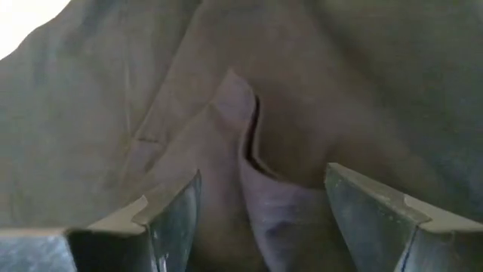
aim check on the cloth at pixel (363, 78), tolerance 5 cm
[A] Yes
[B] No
[B]
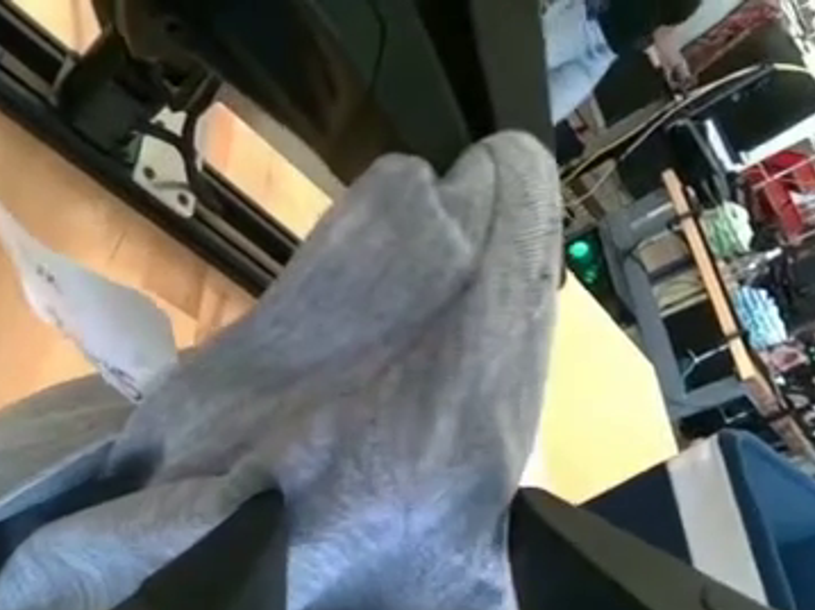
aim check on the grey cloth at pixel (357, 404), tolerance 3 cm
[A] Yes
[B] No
[A]
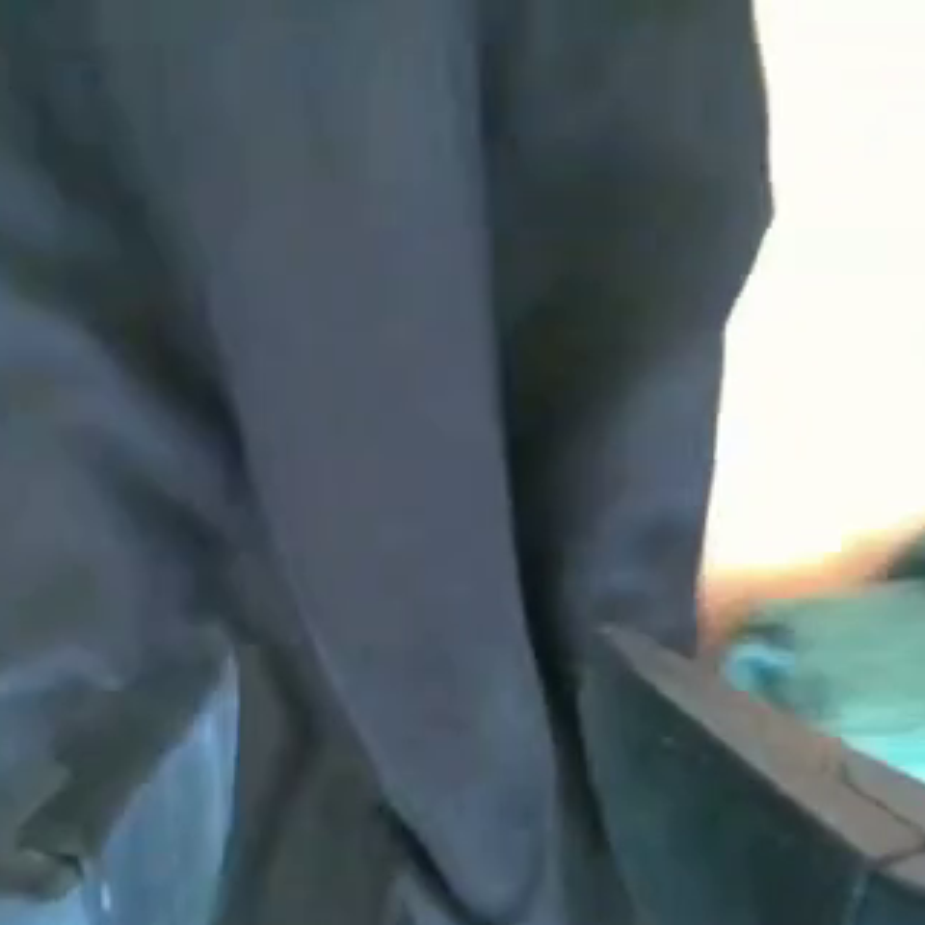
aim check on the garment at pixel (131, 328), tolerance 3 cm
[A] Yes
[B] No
[B]
